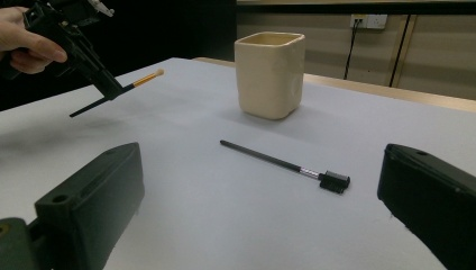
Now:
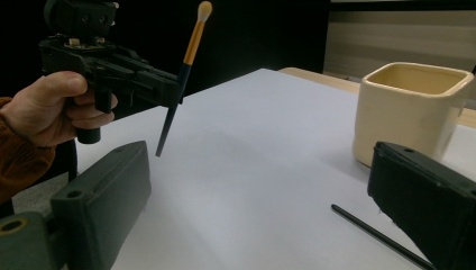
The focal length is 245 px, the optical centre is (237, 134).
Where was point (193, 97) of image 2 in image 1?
hidden
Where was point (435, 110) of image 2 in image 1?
[280, 57]
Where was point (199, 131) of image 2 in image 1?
[107, 108]
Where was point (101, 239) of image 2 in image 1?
on the gripper
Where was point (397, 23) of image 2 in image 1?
[292, 24]
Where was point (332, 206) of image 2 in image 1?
[221, 141]
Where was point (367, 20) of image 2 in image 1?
[269, 22]
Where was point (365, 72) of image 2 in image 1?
hidden
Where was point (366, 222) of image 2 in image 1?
[245, 147]
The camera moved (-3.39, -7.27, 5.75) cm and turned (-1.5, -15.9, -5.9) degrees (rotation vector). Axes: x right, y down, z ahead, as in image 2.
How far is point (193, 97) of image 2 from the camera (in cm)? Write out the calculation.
In image 1: hidden, so can't triangulate
Depth by eye ≈ 58.2 cm
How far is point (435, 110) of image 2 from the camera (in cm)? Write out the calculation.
In image 1: (280, 57)
Lens distortion: small
Without the rotation = (280, 57) rotated by (1.5, 15.9, 5.9) degrees = (366, 51)
Shift in x = 366 − 435 = -69 px
Pixels from centre = 366 − 237 = 129 px
Depth = (focal length × move right − pixels from centre × move ahead) / shift = (245 × (-3.39) − 129 × 5.75) / (-69) = (-830.55 − 741.75) / (-69) = -1572.3 / (-69) = 22.8 cm
